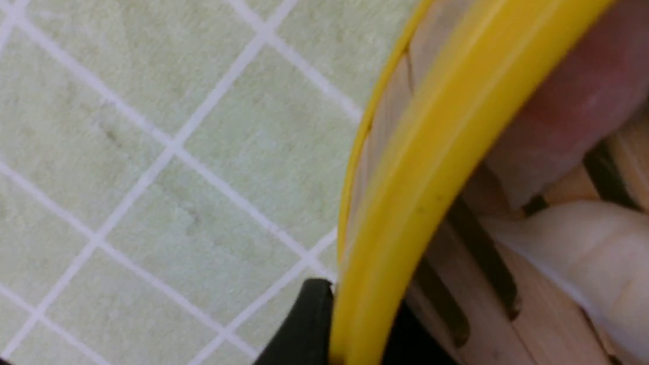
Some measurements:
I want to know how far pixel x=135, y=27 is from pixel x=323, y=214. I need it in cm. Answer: 6.4 centimetres.
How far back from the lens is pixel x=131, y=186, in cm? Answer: 14.5 centimetres.
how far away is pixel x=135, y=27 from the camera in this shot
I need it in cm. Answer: 12.3 centimetres.
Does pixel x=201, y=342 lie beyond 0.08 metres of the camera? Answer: Yep.
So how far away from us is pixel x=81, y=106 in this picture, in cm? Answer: 13.5 centimetres.
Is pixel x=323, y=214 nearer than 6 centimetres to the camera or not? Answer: Nope.
